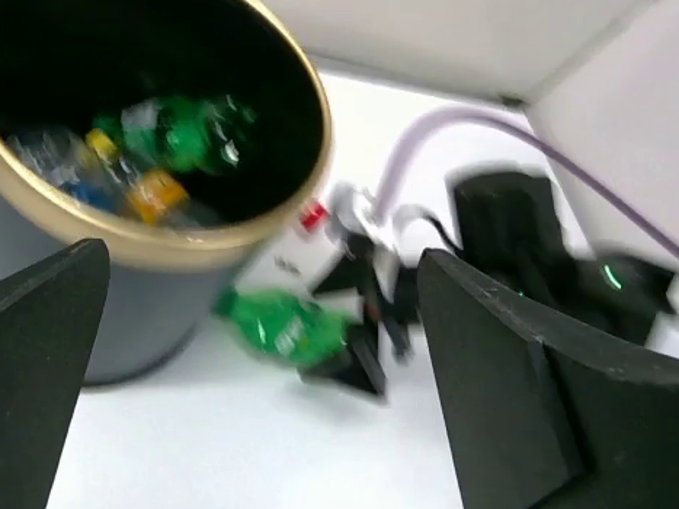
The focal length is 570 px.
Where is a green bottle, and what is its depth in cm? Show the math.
Location: (288, 327)
Edges: (268, 355), (293, 295)
Span in the image = √((293 − 268)² + (355 − 295)²) = 65 px
Actual span ≈ 5.8 cm
Distance = focal length × actual span / span in the image = 570 × 5.8 / 65 = 50.9 cm
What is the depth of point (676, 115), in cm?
81.9
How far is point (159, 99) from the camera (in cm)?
45.9
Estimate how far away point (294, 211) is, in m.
0.321
